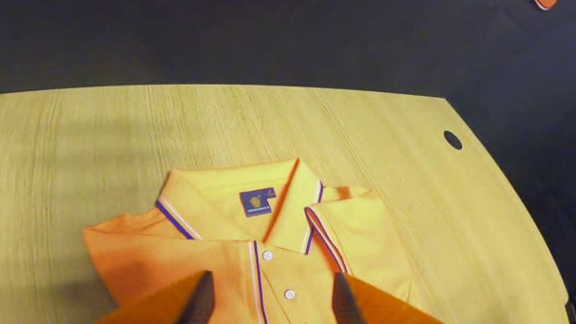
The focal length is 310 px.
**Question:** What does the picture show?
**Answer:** A yellow-orange polo shirt with striped trim lies on a light wooden table, with the gripper's fingers at the bottom edge.

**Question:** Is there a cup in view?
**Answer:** No, there is no cup in view.

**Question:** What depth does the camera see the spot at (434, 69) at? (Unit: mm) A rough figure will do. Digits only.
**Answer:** 516

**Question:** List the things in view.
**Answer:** Polo shirt, wooden table, gripper fingers, dark floor

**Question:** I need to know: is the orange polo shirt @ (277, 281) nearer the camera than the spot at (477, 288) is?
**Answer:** Yes

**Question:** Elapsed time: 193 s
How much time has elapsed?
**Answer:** 193 seconds have elapsed.

